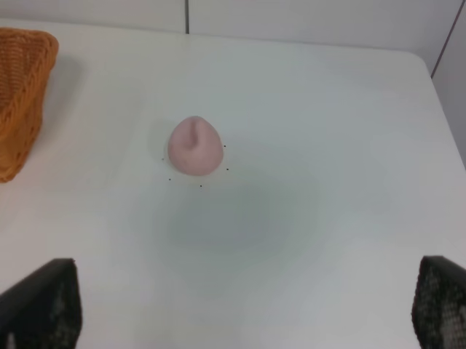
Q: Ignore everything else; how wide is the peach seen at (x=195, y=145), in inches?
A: That'd be about 2.6 in.
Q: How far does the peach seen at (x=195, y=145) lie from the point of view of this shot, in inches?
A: About 19.2 in.
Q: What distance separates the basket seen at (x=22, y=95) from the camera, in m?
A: I'd say 0.449 m.
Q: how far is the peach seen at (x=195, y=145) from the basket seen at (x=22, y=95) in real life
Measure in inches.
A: It comes to 7.1 in.
